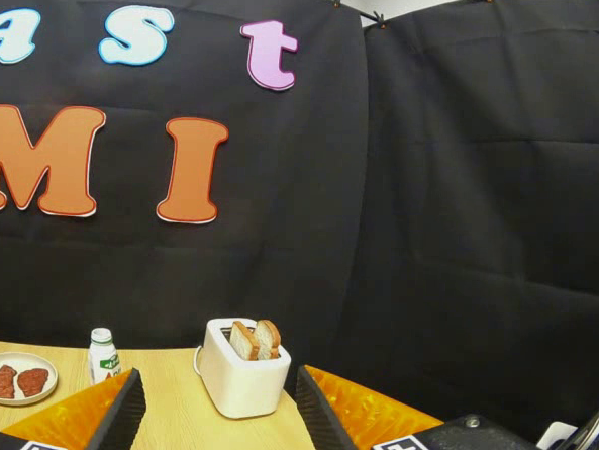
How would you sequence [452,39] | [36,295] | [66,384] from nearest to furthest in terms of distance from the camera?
[66,384]
[36,295]
[452,39]

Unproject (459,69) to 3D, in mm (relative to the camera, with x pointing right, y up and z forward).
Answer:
(529, 525, 797)

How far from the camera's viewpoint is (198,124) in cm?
78.4

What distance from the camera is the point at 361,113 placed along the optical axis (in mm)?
1060

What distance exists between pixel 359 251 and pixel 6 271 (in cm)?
107.3

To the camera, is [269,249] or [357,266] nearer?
[269,249]

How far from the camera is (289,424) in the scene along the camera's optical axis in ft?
1.69

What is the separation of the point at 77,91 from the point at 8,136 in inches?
8.71

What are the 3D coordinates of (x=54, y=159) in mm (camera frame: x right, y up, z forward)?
(-579, 190, 601)

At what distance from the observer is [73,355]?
58.6 centimetres

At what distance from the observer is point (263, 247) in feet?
3.04

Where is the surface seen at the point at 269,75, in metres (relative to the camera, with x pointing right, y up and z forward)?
(-0.067, 0.507, 0.876)

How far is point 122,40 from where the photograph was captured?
0.63 meters

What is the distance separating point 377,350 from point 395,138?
76.0 centimetres

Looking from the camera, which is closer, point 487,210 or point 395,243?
point 487,210

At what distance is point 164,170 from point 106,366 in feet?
1.80

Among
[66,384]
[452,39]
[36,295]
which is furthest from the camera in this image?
[452,39]

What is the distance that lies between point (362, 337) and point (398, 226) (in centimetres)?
41.5

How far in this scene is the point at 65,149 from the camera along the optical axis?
61.3 centimetres

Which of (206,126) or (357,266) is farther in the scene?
(357,266)

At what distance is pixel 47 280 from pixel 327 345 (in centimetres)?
95.4

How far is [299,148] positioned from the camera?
3.106ft

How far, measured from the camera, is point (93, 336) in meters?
0.43
